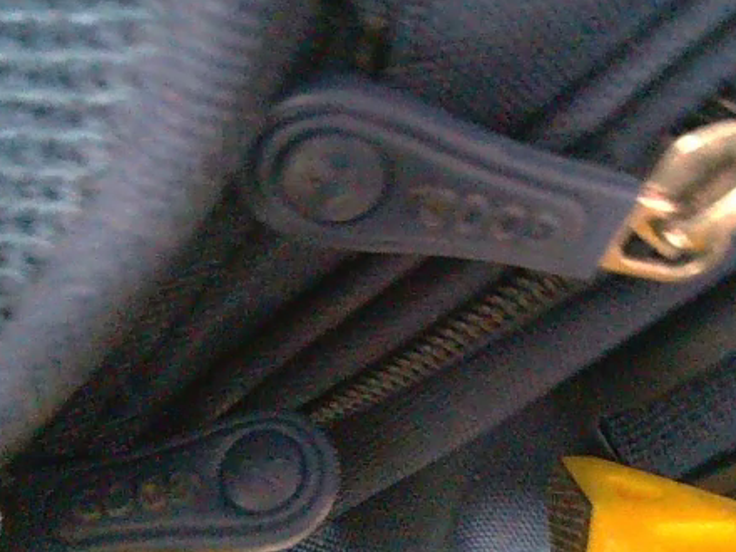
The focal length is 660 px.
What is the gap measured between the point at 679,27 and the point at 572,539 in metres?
0.06

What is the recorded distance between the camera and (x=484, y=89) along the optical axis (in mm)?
63

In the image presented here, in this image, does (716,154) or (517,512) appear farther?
(517,512)

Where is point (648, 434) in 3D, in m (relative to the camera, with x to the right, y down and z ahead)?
(0.040, 0.023, 0.093)

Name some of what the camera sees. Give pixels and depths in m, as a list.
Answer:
- brass-coloured slider (711, 203): 0.067 m

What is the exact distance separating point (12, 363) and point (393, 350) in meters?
0.04

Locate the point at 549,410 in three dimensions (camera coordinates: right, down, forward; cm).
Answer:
(2.7, 2.0, 9.8)

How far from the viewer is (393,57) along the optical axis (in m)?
0.06

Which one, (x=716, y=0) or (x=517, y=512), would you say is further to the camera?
(x=517, y=512)

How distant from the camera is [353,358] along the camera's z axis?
0.08 meters

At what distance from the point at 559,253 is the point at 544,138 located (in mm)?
12

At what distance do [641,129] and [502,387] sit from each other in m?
0.04

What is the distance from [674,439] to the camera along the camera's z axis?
0.303ft

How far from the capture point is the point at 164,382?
0.258 feet

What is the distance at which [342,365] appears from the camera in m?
0.08

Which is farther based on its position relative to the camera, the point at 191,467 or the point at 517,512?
the point at 517,512

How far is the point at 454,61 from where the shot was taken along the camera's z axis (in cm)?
6.0

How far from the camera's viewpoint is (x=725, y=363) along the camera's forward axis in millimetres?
88
